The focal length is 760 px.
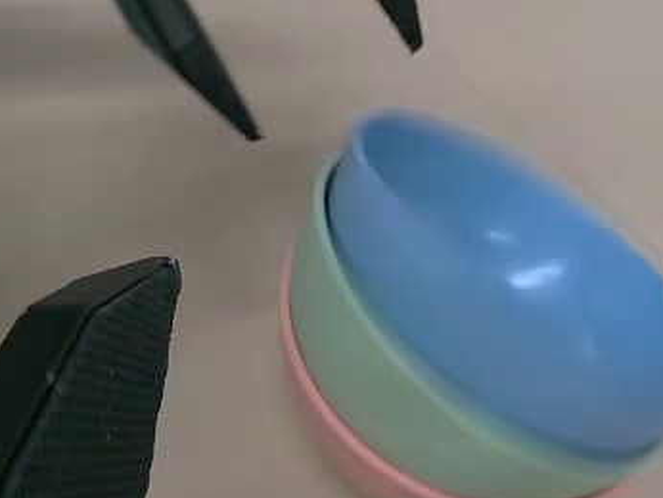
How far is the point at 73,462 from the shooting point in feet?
0.229

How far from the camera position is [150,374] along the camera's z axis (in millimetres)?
91

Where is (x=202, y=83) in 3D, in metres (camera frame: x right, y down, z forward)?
(-0.036, -0.047, 0.211)

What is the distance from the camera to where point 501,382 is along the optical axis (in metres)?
0.200

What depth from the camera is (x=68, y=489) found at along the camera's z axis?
0.068 m

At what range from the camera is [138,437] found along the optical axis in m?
0.087

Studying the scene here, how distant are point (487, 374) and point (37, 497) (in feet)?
0.498

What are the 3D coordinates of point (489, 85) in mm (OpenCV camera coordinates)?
(98, -102, 460)

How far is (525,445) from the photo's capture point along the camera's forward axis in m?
0.195

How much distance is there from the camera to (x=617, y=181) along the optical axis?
0.412 meters

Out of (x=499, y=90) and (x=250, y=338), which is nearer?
(x=250, y=338)

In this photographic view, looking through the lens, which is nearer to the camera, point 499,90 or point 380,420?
point 380,420

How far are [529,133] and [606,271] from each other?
0.208 m

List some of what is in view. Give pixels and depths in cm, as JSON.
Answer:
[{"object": "green bowl", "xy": [376, 370], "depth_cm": 20.5}, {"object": "pink bowl", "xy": [428, 491], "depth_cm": 21.5}]

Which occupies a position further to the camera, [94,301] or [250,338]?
[250,338]

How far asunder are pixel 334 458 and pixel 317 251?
0.070 metres

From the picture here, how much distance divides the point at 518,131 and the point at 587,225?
188mm

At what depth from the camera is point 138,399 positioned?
0.087m
